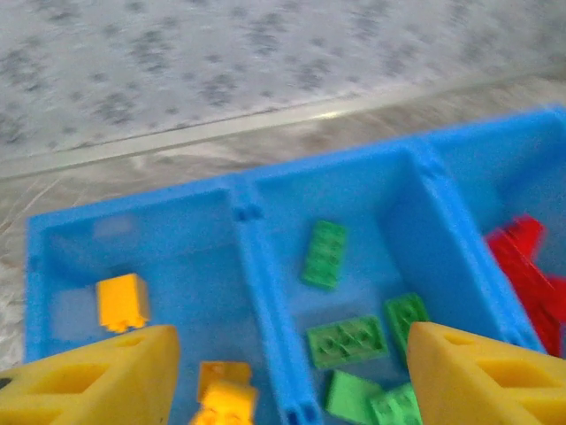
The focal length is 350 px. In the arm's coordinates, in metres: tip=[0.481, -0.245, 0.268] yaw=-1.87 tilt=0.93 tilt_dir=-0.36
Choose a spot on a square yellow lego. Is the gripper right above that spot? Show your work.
Square yellow lego: pixel (236, 372)
Where the gripper would land: (276, 370)
Error right in the picture ≈ -0.030 m
Error up in the picture ≈ 0.002 m
Picture right, in the arm's axes = (cos(yaw), sin(yaw)) = (cos(-1.87), sin(-1.87)) = (-0.295, -0.956)
Picture up, in the arm's axes = (-sin(yaw), cos(yaw)) = (0.956, -0.295)
Move = error right × picture right + error up × picture up = -0.030 × (-0.295, -0.956) + 0.002 × (0.956, -0.295) = (0.011, 0.028) m
New position = tip + move = (0.481, -0.245) + (0.011, 0.028) = (0.492, -0.217) m
Distance to move = √(0.011² + 0.028²) = 0.030 m
Lined up (within 0.02 m)? 0.030 ≥ 0.02, so no
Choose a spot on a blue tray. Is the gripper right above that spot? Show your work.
Blue tray: pixel (217, 247)
Where the gripper would land: (276, 370)
Error right in the picture ≈ -0.059 m
Error up in the picture ≈ 0.119 m
Picture right, in the arm's axes = (cos(yaw), sin(yaw)) = (cos(-1.87), sin(-1.87)) = (-0.295, -0.956)
Picture up, in the arm's axes = (-sin(yaw), cos(yaw)) = (0.956, -0.295)
Move = error right × picture right + error up × picture up = -0.059 × (-0.295, -0.956) + 0.119 × (0.956, -0.295) = (0.131, 0.021) m
New position = tip + move = (0.481, -0.245) + (0.131, 0.021) = (0.612, -0.224) m
Distance to move = √(0.131² + 0.021²) = 0.133 m
Lined up (within 0.02 m)? 0.133 ≥ 0.02, so no
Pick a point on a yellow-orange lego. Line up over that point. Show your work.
Yellow-orange lego: pixel (122, 294)
Where the gripper would land: (276, 370)
Error right in the picture ≈ -0.132 m
Error up in the picture ≈ 0.063 m
Picture right, in the arm's axes = (cos(yaw), sin(yaw)) = (cos(-1.87), sin(-1.87)) = (-0.295, -0.956)
Picture up, in the arm's axes = (-sin(yaw), cos(yaw)) = (0.956, -0.295)
Move = error right × picture right + error up × picture up = -0.132 × (-0.295, -0.956) + 0.063 × (0.956, -0.295) = (0.099, 0.108) m
New position = tip + move = (0.481, -0.245) + (0.099, 0.108) = (0.580, -0.137) m
Distance to move = √(0.099² + 0.108²) = 0.147 m
Lined up to begin with (within 0.02 m)? 0.147 ≥ 0.02, so no
